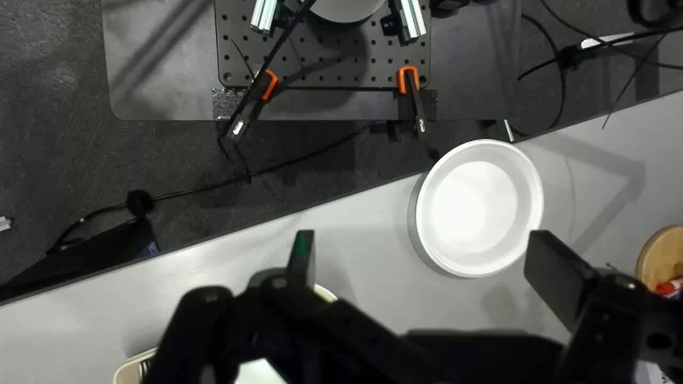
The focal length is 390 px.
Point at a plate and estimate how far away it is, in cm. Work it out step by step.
Pixel: (475, 208)
Endpoints: (443, 269), (515, 146)
Size in pixels = √((515 - 443)² + (269 - 146)²) = 143 px
Real size ≈ 22.5 cm
Depth = focal length · real size / size in pixels = 390 · 22.5 / 143 = 61.4 cm
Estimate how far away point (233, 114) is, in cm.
53.0
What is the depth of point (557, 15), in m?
1.358
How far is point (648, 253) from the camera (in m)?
0.711
